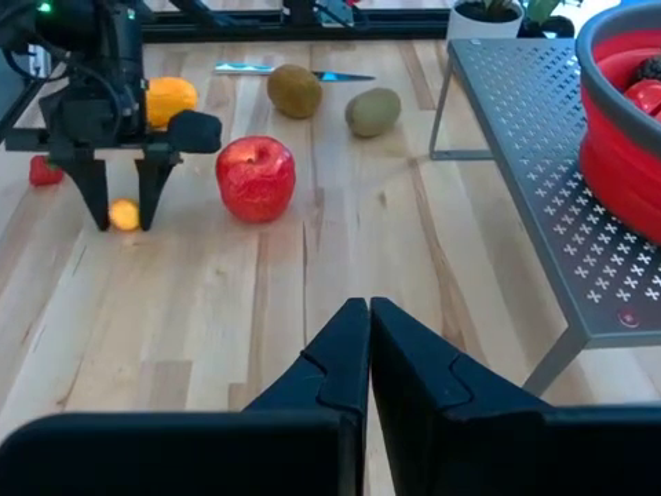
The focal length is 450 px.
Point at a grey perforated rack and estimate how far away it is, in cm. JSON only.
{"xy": [642, 298], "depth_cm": 23.1}
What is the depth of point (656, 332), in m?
0.22
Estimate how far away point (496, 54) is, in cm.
40.3
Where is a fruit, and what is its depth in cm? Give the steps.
Pixel: (292, 83)
Edges: (267, 91), (321, 91)
Apparent size = 321 - 267 = 54 px
Actual size ~ 6.7 cm
Distance from the camera = focal length * actual size / apparent size = 450 * 6.7 / 54 = 55.8 cm
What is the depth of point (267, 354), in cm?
35.5
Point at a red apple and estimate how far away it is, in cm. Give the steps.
Pixel: (256, 160)
Edges: (256, 137), (256, 222)
Apparent size = 222 - 137 = 85 px
Actual size ~ 8.0 cm
Distance from the camera = focal length * actual size / apparent size = 450 * 8.0 / 85 = 42.4 cm
